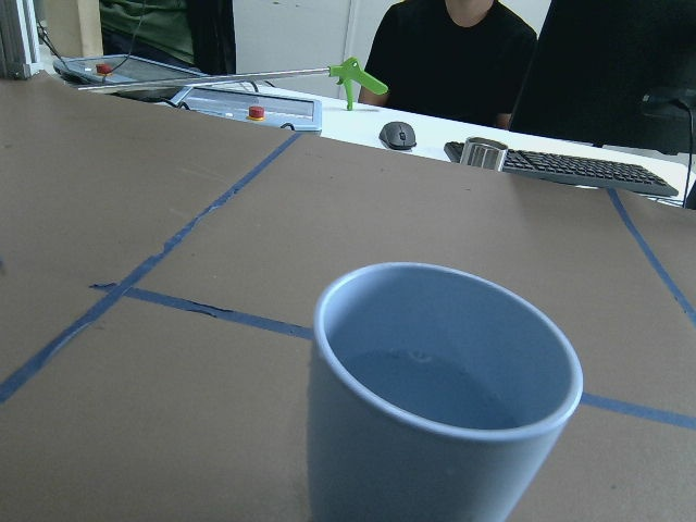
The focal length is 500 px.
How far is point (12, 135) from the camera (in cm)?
51.9
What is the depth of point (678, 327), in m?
0.37
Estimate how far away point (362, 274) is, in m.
0.17
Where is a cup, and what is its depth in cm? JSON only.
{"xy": [446, 385], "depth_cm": 19.5}
